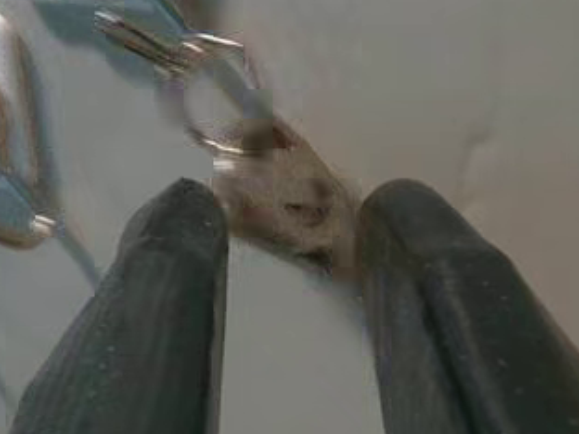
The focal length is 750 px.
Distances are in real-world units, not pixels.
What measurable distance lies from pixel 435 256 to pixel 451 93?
45mm

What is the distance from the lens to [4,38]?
14.9 cm

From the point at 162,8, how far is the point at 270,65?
0.02 m

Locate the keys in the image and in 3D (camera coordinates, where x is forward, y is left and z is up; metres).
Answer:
[271,190], at (0.139, 0.003, 0.005)

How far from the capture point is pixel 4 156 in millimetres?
163

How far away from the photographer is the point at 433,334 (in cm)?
6.8

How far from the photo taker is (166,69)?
0.446 feet

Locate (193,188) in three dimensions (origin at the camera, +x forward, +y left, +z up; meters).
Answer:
(0.104, 0.014, 0.004)

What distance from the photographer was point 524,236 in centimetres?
11.8

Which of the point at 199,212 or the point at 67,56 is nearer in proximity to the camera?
the point at 199,212

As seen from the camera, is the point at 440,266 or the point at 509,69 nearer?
the point at 440,266

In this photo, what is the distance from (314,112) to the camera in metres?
0.13

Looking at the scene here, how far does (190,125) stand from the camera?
13.8cm

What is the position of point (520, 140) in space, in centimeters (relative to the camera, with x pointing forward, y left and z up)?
(11.3, -3.4, 1.2)

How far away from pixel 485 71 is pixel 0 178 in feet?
0.37

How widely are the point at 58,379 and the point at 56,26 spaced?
0.10m

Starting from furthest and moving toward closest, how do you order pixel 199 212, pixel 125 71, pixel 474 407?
pixel 125 71 > pixel 199 212 > pixel 474 407

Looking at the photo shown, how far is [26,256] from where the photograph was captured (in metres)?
0.18
